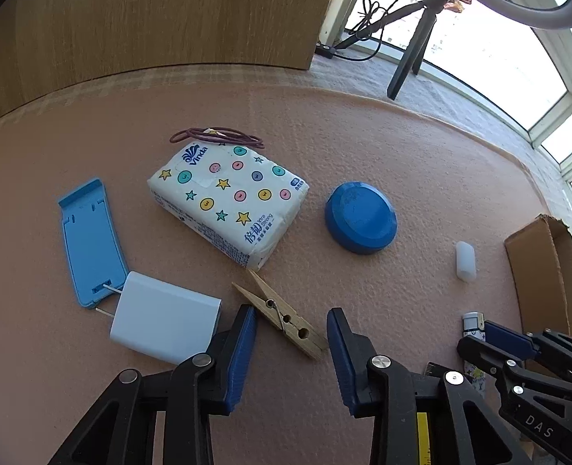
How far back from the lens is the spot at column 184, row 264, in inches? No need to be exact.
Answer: 5
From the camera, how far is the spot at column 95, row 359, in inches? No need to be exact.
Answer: 4
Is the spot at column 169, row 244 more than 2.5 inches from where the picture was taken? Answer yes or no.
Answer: yes
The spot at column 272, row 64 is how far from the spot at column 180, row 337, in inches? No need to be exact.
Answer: 11
